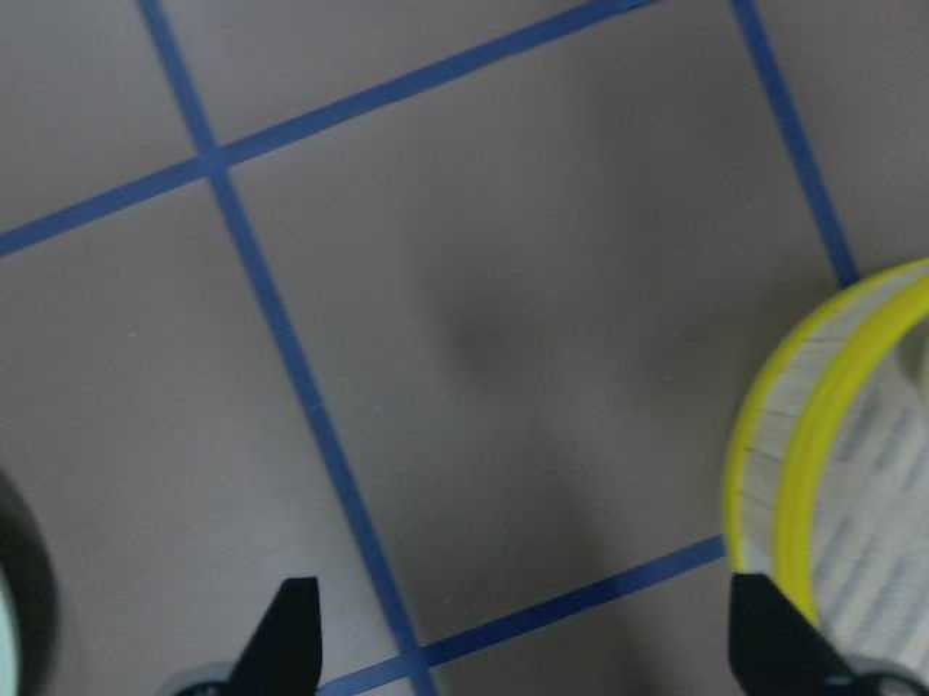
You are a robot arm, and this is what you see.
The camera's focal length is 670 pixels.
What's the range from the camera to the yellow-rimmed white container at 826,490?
28.4 cm
